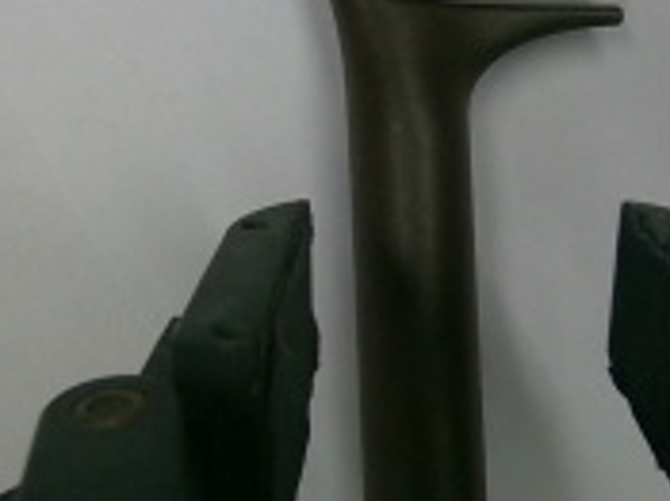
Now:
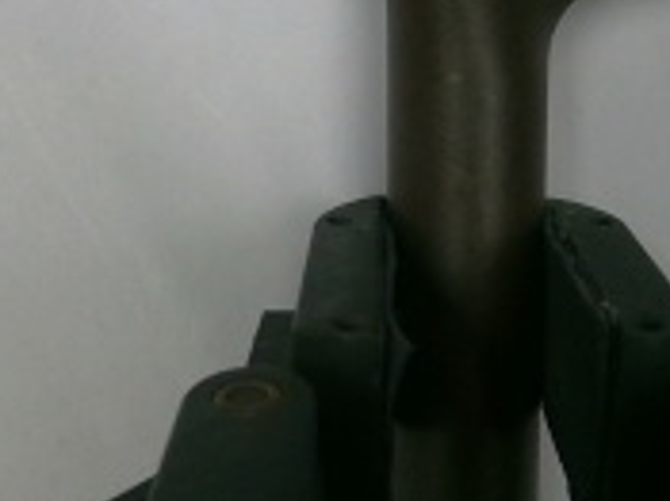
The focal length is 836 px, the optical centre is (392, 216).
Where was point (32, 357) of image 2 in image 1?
[68, 375]
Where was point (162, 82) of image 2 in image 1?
[172, 146]
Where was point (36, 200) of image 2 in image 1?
[72, 245]
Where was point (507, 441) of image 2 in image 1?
[457, 413]
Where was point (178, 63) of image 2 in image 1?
[183, 131]
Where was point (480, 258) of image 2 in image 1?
[426, 265]
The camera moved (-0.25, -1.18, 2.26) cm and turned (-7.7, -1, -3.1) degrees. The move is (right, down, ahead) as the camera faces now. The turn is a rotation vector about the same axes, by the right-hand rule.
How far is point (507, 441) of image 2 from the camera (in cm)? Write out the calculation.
Same point in image 1: (457, 413)
Lens distortion: small
With the camera's turn undone = (457, 413) rotated by (7.7, 1, 3.1) degrees = (463, 301)
Disparity in y = 301 - 441 = -140 px
Pixels from centre = 301 - 216 = 85 px
Depth = (focal length · move down - pixels from centre · move ahead) / disparity = (836 · (-1.18) - 85 · 2.26) / (-140) = (-986.48 - 192.1) / (-140) = -1178.58 / (-140) = 8.4 cm
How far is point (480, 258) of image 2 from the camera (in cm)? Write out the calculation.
Same point in image 1: (426, 265)
Lens distortion: small
With the camera's turn undone = (426, 265) rotated by (7.7, 1, 3.1) degrees = (441, 155)
Disparity in y = 155 - 258 = -103 px
Pixels from centre = 155 - 216 = -61 px
Depth = (focal length · move down - pixels from centre · move ahead) / disparity = (836 · (-1.18) - (-61) · 2.26) / (-103) = (-986.48 - (-137.86)) / (-103) = -848.62 / (-103) = 8.2 cm
